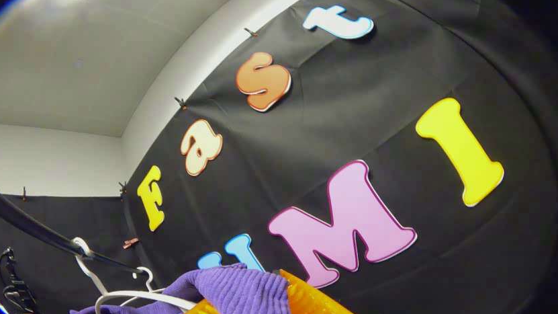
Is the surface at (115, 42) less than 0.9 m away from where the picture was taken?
No.
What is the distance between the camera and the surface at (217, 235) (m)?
Roughly 0.663 m.
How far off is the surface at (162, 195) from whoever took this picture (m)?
Roughly 0.872 m.
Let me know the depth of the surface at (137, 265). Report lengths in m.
Roughly 0.812 m.
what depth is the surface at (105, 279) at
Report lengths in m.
Roughly 0.691 m.
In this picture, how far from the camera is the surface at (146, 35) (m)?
Roughly 1.289 m.
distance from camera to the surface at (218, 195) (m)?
Roughly 0.697 m.
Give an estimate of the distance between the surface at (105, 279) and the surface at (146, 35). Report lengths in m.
Roughly 2.059 m.
